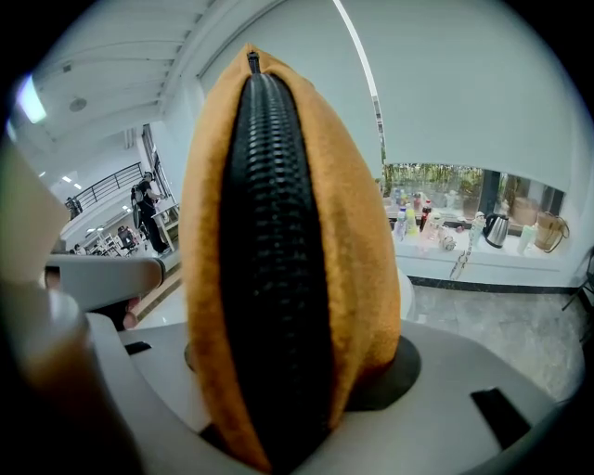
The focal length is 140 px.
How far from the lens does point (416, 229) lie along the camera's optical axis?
0.812 m

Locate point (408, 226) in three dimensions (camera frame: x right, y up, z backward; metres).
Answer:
(0.746, 0.087, -0.815)

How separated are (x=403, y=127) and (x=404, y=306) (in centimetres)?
100.1

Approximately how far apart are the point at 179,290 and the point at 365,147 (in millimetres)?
2547

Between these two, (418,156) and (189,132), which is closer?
(418,156)

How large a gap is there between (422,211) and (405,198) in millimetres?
376

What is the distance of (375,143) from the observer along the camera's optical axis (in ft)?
2.408

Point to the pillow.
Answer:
[362, 233]

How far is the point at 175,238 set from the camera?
2.364 metres

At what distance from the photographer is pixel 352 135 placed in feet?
2.547

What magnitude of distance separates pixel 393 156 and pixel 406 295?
0.825 metres

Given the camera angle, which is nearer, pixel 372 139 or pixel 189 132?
pixel 372 139

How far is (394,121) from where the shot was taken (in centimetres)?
60.4

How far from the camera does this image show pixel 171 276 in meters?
1.744

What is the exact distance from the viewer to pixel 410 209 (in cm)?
79.7

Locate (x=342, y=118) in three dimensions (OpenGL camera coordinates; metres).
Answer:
(0.281, 0.802, -0.736)

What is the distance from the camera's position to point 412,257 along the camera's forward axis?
0.796 metres

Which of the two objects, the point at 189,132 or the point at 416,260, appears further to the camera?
the point at 189,132
